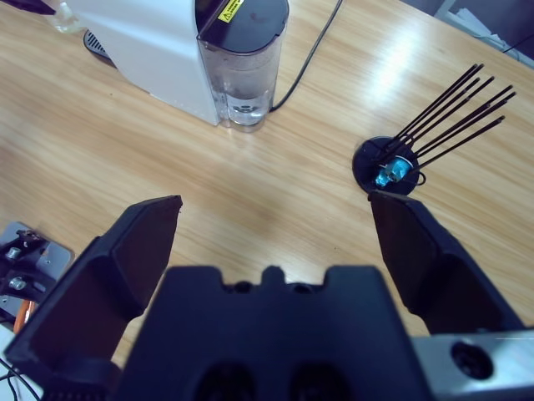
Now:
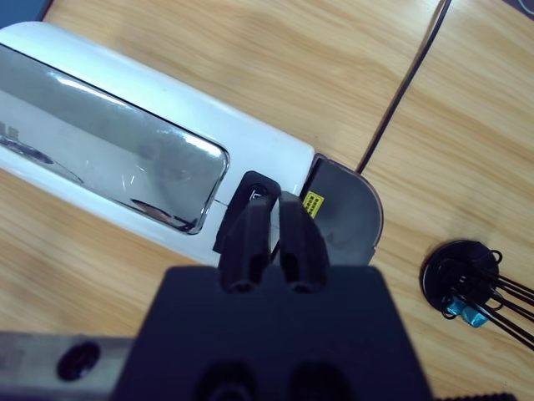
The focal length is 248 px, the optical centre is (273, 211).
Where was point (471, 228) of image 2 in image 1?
[388, 130]
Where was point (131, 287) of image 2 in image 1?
[85, 172]
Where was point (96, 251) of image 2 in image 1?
[60, 138]
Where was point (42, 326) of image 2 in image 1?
out of view
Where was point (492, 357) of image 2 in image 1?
hidden
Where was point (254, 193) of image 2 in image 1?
out of view
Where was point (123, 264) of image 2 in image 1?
[82, 150]
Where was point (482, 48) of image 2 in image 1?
[374, 17]
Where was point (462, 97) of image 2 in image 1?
[365, 43]
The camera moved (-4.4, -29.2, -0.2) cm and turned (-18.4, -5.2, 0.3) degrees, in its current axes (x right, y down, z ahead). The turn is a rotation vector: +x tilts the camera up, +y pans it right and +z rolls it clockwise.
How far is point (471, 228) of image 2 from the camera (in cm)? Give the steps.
Match in image 1: (388, 130)
Lens distortion: small
With the camera's turn undone = (388, 130) rotated by (18.4, 5.2, -0.3) degrees = (441, 19)
Parallax in y = 19 - 228 = -209 px
Pixels from centre = 19 - 211 = -192 px
Depth = (focal length * move down - pixels from centre * move ahead) / parallax = (248 * (-29.2) - (-192) * (-0.2)) / (-209) = (-7241.6 - 38.4) / (-209) = -7280 / (-209) = 34.8 cm
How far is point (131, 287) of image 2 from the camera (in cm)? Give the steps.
Match in image 1: (85, 172)
Lens distortion: small
With the camera's turn undone = (85, 172) rotated by (18.4, 5.2, -0.3) degrees = (101, 90)
Parallax in y = 90 - 287 = -197 px
Pixels from centre = 90 - 211 = -121 px
Depth = (focal length * move down - pixels from centre * move ahead) / parallax = (248 * (-29.2) - (-121) * (-0.2)) / (-197) = (-7241.6 - 24.2) / (-197) = -7265.8 / (-197) = 36.9 cm
